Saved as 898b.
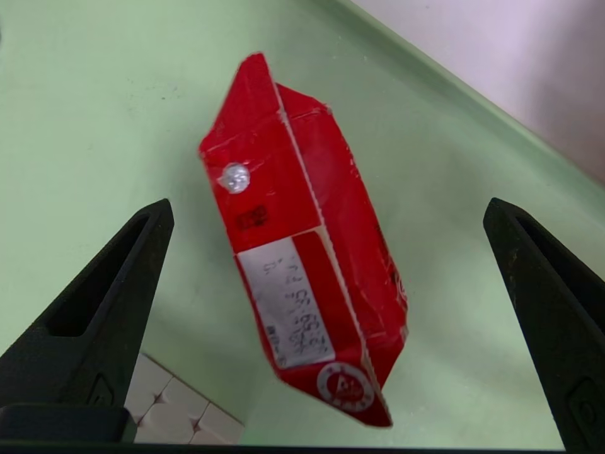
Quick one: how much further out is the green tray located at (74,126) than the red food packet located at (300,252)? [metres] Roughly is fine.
0.09 metres
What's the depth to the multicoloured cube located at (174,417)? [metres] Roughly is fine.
0.15 metres
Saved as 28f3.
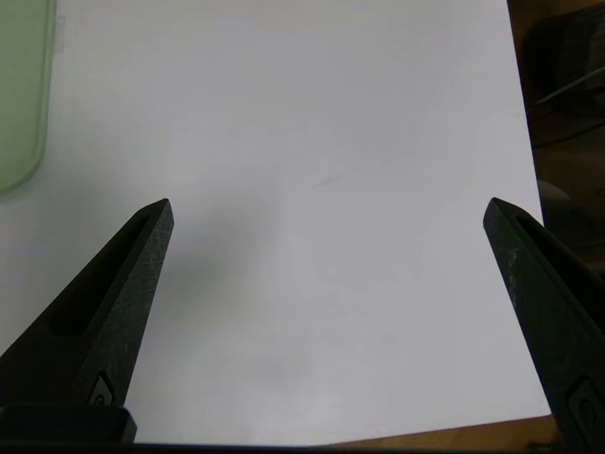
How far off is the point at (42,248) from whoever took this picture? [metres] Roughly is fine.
0.26 metres
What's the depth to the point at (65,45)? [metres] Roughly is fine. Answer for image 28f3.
0.29 metres
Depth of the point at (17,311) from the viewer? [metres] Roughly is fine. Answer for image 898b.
0.18 metres
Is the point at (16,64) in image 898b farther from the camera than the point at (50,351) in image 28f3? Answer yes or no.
Yes
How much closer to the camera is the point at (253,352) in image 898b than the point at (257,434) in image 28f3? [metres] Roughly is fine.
0.10 metres
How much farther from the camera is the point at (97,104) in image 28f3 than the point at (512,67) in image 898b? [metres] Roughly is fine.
0.12 metres
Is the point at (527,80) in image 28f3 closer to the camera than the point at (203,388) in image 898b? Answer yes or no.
No
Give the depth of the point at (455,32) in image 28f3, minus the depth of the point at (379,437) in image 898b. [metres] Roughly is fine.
0.22 metres
